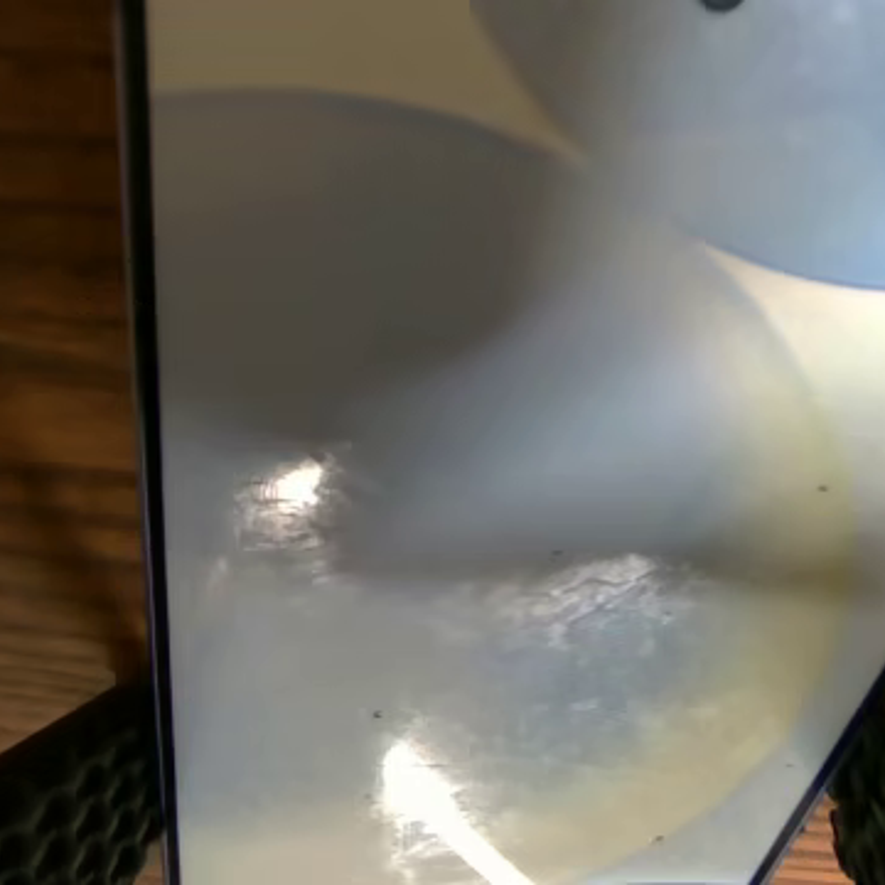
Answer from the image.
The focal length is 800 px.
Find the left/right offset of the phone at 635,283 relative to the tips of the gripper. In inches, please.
Right by 0.5 inches.
